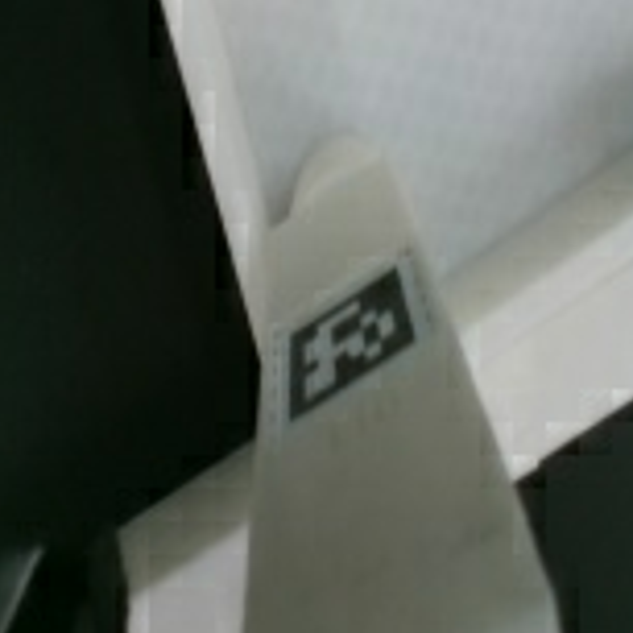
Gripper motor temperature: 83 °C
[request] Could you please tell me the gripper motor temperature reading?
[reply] 83 °C
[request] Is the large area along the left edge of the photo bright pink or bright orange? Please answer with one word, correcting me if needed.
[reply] Black
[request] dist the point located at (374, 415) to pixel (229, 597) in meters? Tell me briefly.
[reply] ~0.098 m
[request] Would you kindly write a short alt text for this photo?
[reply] A blurry close-up of a pale, tapered piece bearing a printed marker, in front of whitish surfaces and dark areas.
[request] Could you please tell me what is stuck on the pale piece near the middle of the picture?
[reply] It is a black-and-white square-patterned marker, like a fiducial tag.
